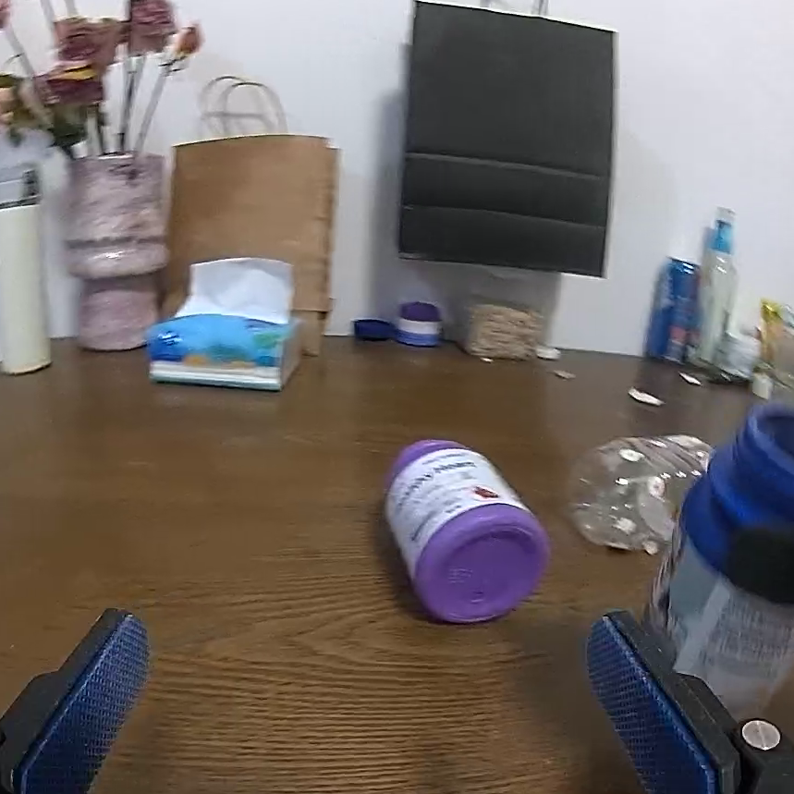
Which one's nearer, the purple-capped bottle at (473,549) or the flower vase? The purple-capped bottle.
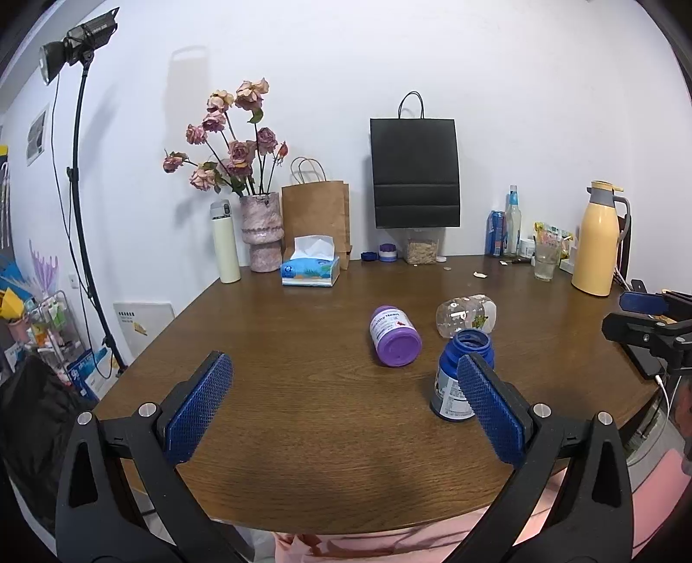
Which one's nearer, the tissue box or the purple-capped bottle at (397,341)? The purple-capped bottle.
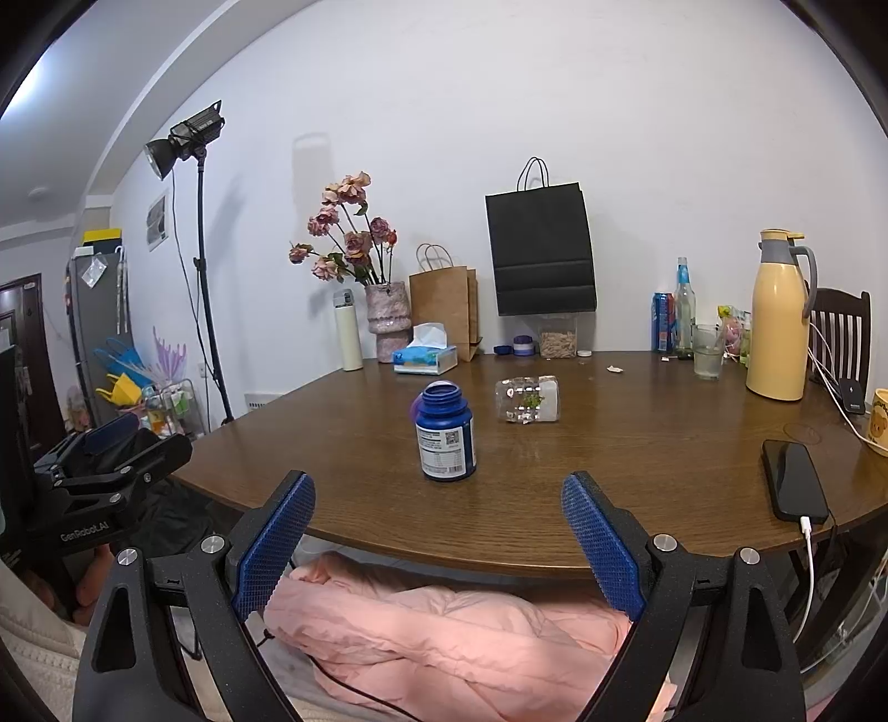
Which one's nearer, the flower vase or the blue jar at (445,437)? The blue jar.
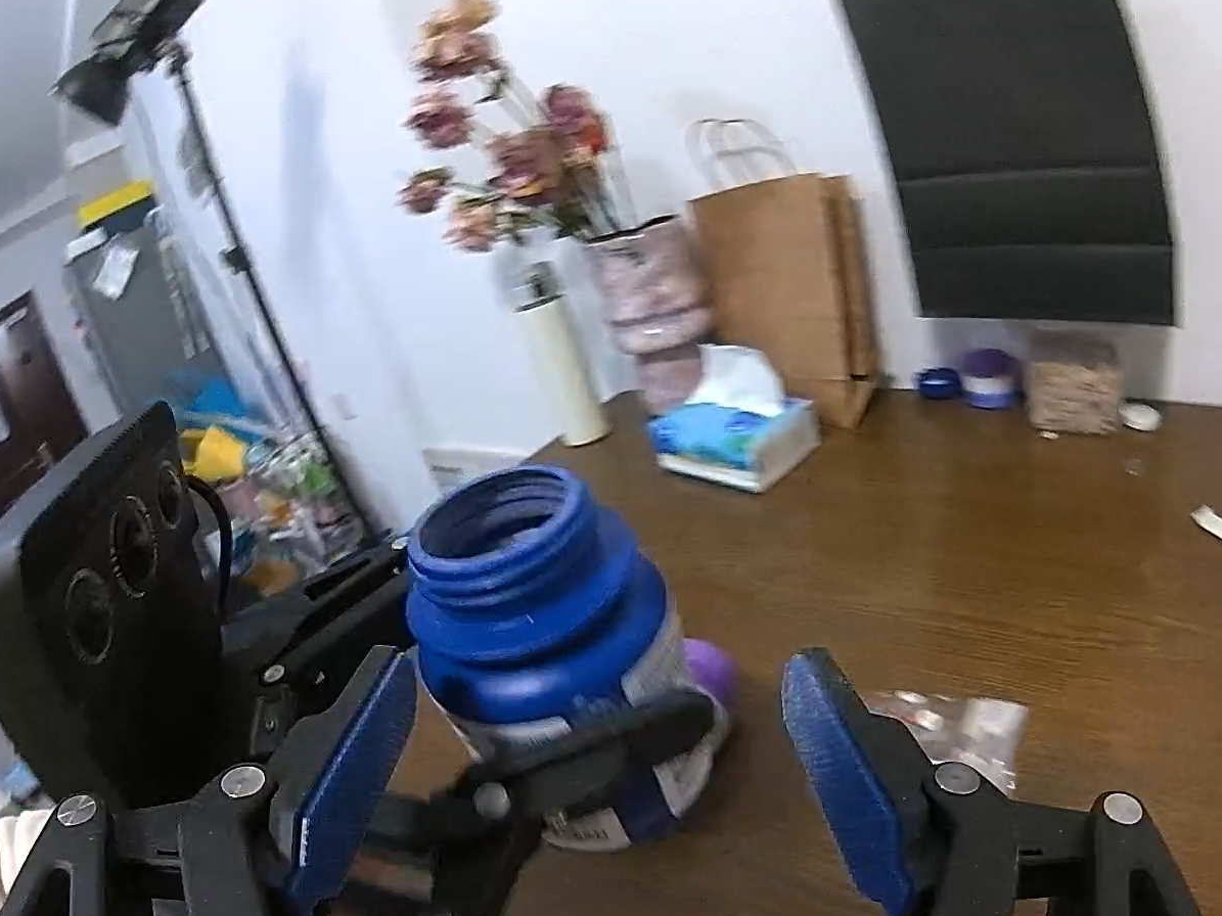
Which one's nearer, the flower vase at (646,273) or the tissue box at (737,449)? The tissue box.
